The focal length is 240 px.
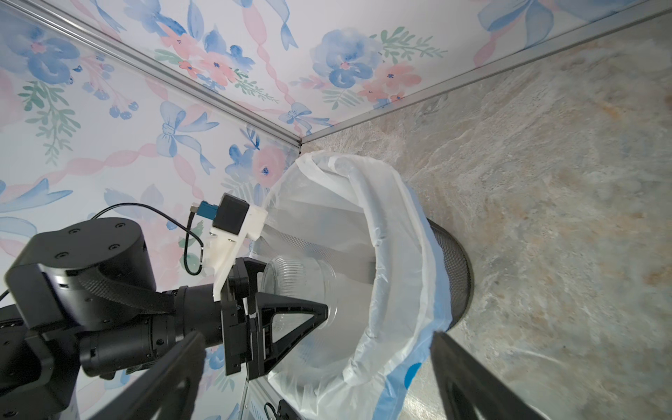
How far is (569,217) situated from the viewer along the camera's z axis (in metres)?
0.299

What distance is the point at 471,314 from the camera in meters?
0.357

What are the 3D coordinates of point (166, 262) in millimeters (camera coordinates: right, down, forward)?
(-423, 133, 646)

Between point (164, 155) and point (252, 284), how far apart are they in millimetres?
577

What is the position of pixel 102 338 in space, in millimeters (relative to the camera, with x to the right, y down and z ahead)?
(-171, 94, 184)

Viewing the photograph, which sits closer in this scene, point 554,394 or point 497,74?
point 554,394

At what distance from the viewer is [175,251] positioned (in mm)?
660

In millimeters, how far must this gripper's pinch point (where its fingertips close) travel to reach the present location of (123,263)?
157

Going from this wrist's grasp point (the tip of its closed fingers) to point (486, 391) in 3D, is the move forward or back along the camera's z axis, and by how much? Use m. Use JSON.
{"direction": "back", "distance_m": 0.030}

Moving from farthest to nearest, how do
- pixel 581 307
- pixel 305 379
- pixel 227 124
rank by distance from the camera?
pixel 227 124
pixel 581 307
pixel 305 379

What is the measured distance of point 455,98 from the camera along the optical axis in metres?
0.450

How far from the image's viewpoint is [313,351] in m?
0.294

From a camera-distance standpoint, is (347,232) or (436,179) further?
(436,179)

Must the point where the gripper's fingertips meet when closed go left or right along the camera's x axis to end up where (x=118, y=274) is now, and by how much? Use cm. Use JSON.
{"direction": "left", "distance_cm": 14.3}

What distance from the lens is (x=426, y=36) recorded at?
410 mm

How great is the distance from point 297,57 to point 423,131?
310 mm

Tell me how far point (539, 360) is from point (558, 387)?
26 millimetres

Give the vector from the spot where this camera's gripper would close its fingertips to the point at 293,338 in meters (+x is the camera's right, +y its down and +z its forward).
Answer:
(-0.028, 0.065, 0.132)

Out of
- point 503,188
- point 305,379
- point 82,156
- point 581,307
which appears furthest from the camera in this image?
point 82,156

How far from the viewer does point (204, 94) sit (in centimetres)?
69.9

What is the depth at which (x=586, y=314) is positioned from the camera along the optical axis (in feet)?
0.893

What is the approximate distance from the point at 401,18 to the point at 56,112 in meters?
0.735

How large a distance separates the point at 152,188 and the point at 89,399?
19.18 inches

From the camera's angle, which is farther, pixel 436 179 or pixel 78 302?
pixel 436 179

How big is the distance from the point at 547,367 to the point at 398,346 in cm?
24.6

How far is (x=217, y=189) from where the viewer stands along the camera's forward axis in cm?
73.7

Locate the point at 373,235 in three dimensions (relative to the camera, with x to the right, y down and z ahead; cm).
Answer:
(4.2, 1.9, 19.0)
